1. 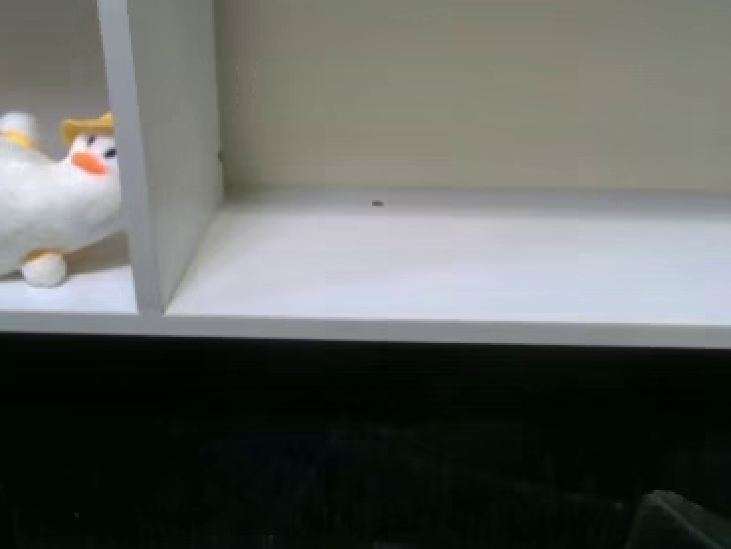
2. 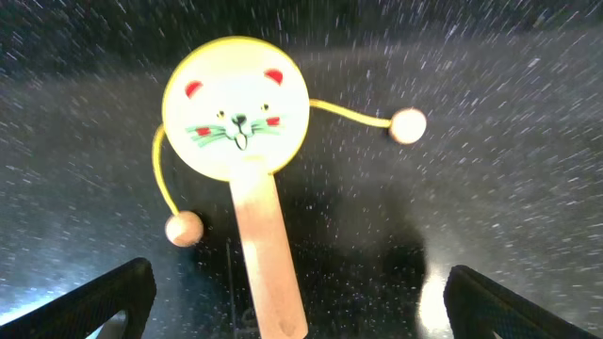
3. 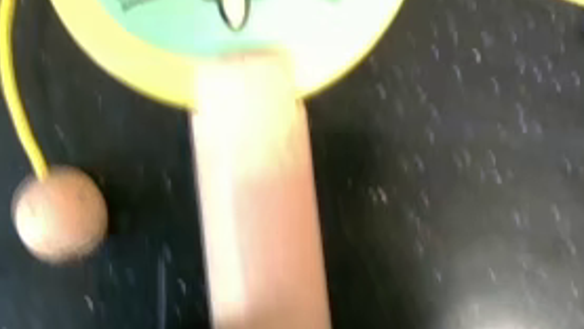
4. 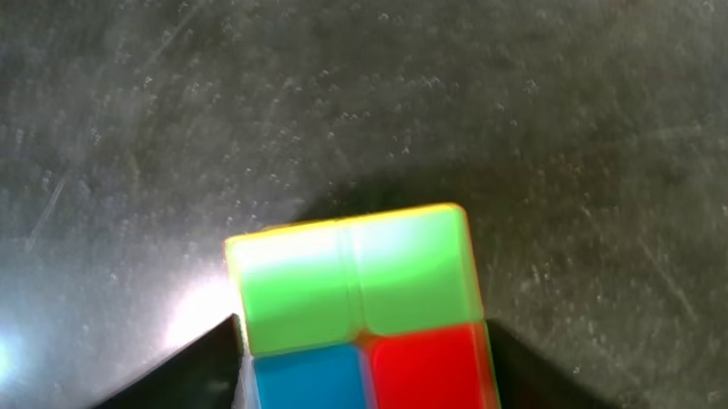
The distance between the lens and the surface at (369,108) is 12.8 cm.
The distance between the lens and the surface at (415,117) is 12.8 cm.
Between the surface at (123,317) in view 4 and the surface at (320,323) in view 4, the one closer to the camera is the surface at (320,323) in view 4.
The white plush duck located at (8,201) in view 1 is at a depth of 31.7 cm.
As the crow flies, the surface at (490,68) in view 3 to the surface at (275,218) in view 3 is 3.9 cm.
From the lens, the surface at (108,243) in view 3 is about 9.5 cm away.
